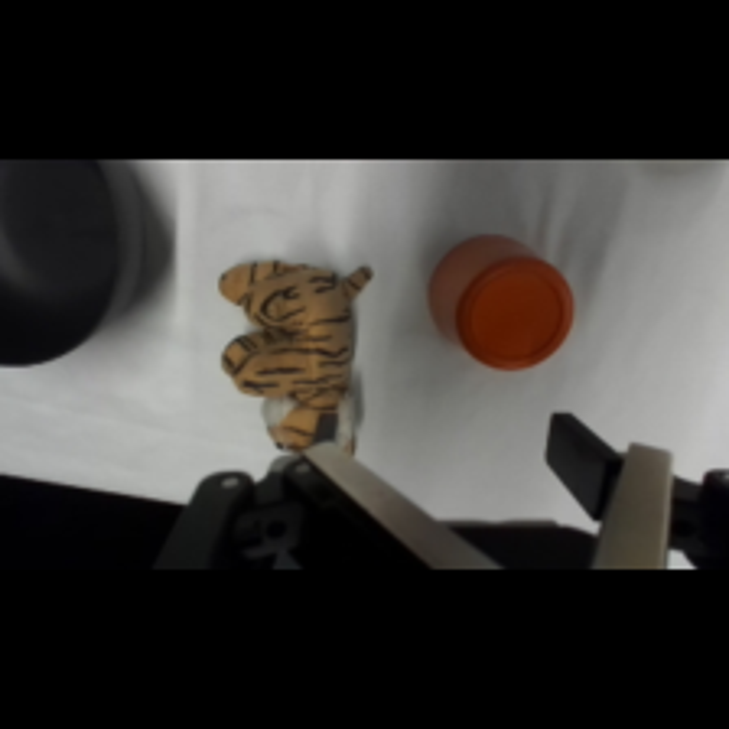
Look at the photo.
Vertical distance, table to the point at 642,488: 19.6 centimetres
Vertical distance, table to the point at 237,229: 0.0 centimetres
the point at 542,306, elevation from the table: 8.1 centimetres
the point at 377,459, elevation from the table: 0.0 centimetres
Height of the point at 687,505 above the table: 18.8 centimetres
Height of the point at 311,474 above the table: 18.9 centimetres
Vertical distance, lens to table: 28.2 centimetres
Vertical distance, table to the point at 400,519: 21.2 centimetres
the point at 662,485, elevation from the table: 19.5 centimetres
